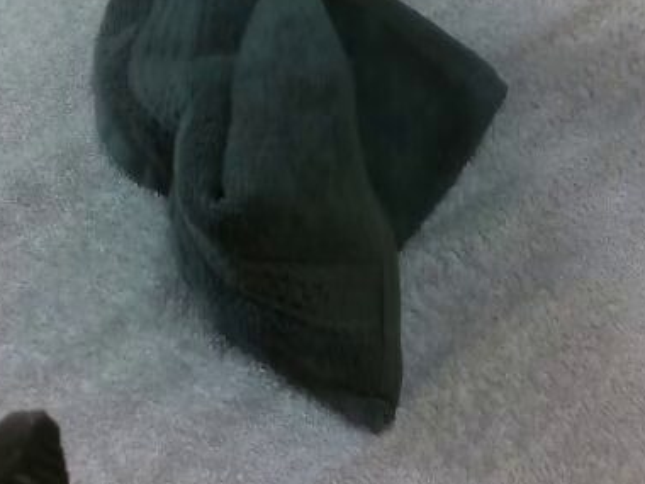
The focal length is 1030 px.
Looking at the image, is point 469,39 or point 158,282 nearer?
point 158,282

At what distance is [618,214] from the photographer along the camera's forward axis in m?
0.44

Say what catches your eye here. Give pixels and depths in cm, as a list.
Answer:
- crumpled towel (286,180): 36.3 cm

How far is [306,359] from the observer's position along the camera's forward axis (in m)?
0.38

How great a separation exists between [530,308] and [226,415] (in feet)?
0.42

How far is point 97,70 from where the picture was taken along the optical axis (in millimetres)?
472

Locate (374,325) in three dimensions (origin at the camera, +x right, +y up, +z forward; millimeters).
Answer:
(19, -30, 374)

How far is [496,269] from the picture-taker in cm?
42.4

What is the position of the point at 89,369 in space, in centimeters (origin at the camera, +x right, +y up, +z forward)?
(-9.1, -5.0, 40.5)

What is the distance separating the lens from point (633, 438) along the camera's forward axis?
0.39 meters

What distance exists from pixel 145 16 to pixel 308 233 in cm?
16.2

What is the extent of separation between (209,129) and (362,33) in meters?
0.10

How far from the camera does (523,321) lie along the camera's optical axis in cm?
41.1

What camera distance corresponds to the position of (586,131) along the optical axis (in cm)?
45.9

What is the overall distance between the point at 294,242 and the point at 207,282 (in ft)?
0.17

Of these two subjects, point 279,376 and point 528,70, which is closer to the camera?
point 279,376

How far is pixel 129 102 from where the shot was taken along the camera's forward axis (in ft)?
1.46
